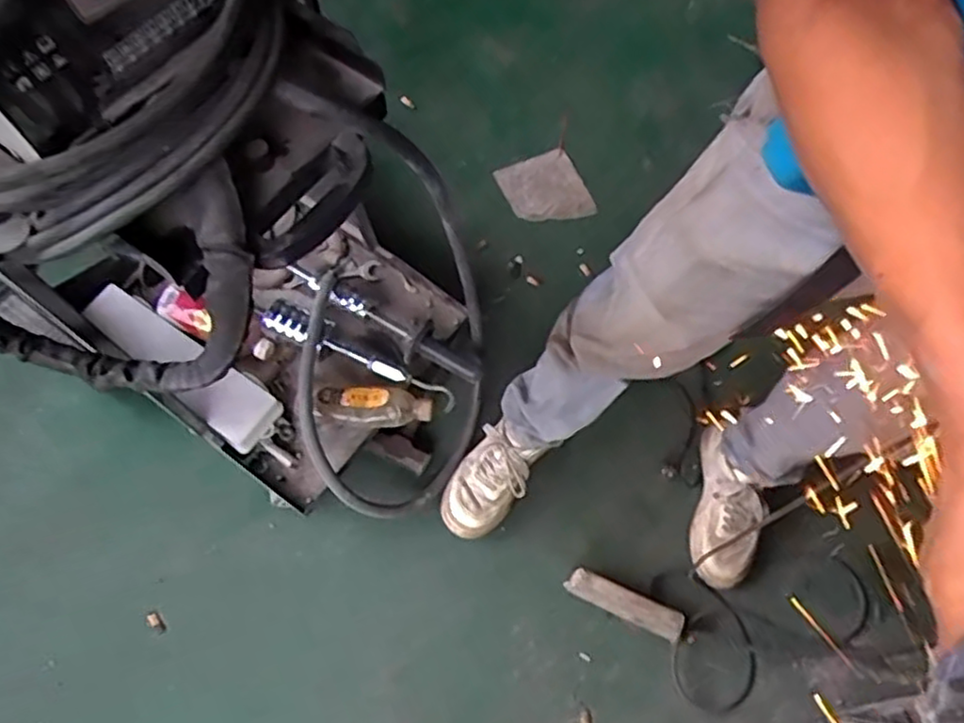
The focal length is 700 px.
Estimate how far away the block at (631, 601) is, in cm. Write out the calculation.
Endpoints: (570, 577), (683, 631)
Actual size ≈ 19.0 cm
Size in pixels = √((683 − 570)² + (631 − 577)²) = 125 px
Depth = focal length × actual size / size in pixels = 700 × 19.0 / 125 = 106.4 cm
